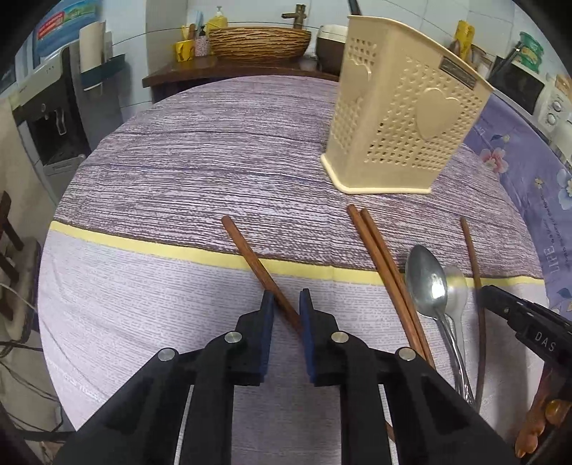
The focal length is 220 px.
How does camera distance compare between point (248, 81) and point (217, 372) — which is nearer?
point (217, 372)

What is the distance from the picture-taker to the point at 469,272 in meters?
0.16

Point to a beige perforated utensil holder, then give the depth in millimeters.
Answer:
(400, 117), 130 millimeters

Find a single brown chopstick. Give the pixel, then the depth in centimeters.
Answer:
[255,262], 14.2 centimeters

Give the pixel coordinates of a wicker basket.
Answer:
(259, 41)

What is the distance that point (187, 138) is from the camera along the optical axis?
0.22 m

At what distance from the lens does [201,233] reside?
0.15 m

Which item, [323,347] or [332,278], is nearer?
[323,347]

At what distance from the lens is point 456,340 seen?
119 mm

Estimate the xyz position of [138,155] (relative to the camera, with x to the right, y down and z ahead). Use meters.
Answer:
(-0.174, -0.099, 0.200)

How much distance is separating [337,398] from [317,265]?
0.09 metres

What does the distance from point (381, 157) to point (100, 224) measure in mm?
256

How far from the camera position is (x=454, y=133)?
0.477 feet

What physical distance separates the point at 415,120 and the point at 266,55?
671 millimetres

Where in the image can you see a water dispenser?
[54,114]

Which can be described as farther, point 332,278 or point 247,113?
point 247,113

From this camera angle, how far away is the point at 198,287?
0.13 m

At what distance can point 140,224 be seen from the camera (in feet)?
0.49

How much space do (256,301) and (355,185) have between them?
0.442 ft

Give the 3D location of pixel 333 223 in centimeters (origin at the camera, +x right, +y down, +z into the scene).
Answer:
(3.7, -1.3, 17.2)

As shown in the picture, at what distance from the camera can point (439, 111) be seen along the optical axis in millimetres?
123
